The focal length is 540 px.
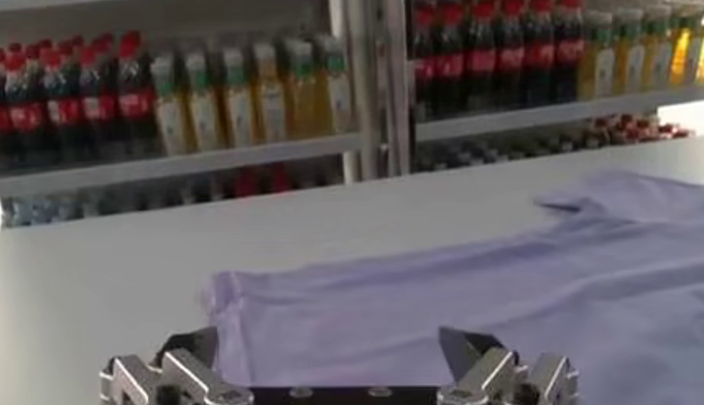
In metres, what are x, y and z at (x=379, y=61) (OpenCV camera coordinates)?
(0.050, -0.275, 1.078)

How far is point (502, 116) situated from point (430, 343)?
0.986 m

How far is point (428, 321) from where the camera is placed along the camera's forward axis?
1.304 feet

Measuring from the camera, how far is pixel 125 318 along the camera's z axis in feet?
1.357

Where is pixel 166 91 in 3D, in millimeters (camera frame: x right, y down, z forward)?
(-386, -231, 1099)

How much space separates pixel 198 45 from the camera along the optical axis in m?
1.287

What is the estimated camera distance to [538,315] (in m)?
0.397

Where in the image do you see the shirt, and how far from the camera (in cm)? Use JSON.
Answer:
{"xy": [543, 292], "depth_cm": 42.8}

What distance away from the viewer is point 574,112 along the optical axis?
1319 millimetres

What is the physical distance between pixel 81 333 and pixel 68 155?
81.9cm

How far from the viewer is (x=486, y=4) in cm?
125.1

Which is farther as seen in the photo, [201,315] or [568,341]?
[201,315]

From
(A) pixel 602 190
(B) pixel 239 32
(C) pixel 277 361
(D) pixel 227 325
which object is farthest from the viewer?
(B) pixel 239 32

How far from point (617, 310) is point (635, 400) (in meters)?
0.091

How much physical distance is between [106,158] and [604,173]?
925 mm

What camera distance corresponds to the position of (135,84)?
1075mm

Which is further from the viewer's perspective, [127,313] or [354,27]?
[354,27]

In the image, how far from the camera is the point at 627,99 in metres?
1.336
